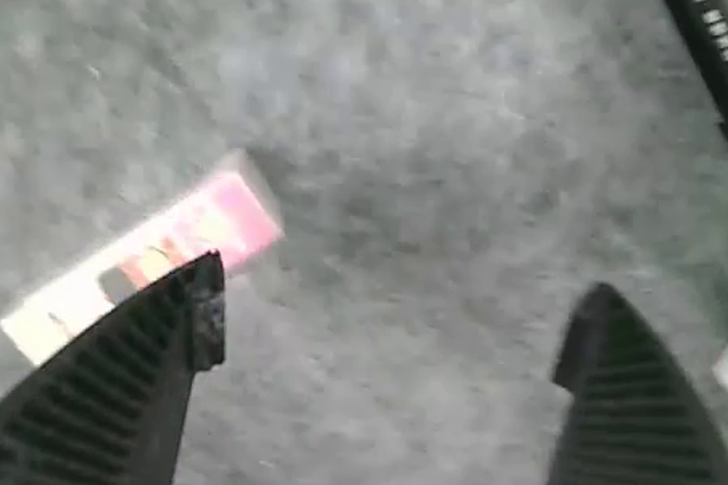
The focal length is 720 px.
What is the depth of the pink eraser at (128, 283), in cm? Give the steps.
True size ≈ 6.5 cm
Endpoints: (25, 357), (266, 187)
Size in pixels = √((266 - 25)² + (357 - 187)²) = 295 px
Distance from the camera = focal length × true size / size in pixels = 720 × 6.5 / 295 = 15.9 cm
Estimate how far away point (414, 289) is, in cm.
16.0
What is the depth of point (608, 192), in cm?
15.3
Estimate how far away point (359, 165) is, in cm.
15.1
